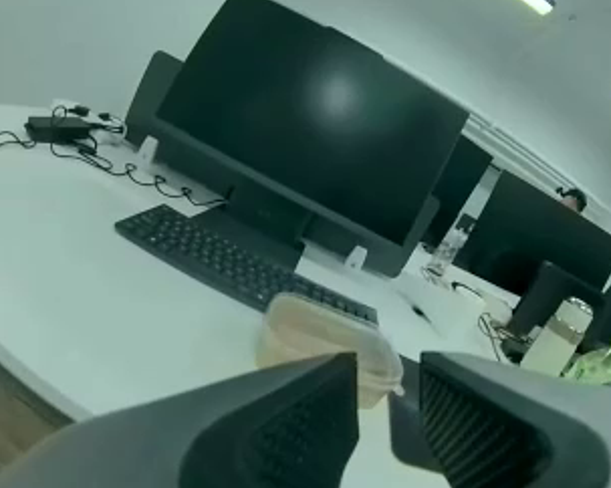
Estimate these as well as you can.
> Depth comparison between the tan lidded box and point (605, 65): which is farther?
point (605, 65)
